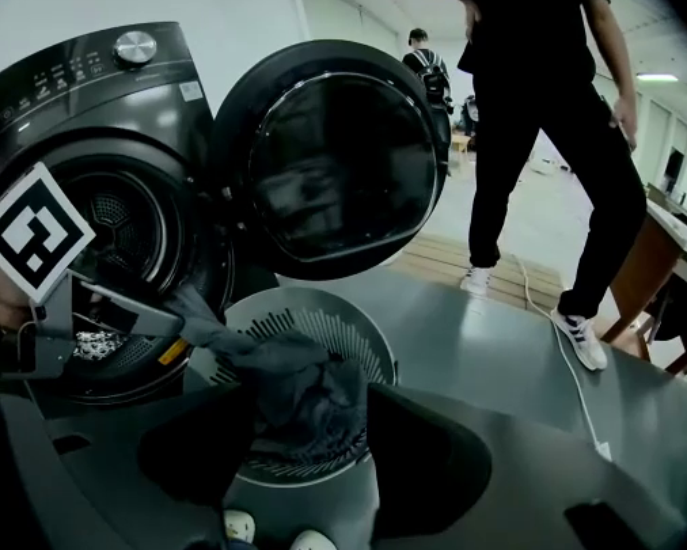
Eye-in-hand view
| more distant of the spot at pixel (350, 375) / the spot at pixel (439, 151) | spot at pixel (350, 375) |
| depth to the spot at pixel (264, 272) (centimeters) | 51 |
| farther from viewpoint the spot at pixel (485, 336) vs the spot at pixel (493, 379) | spot at pixel (485, 336) |
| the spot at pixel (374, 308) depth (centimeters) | 71 |
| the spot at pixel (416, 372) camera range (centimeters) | 52 |
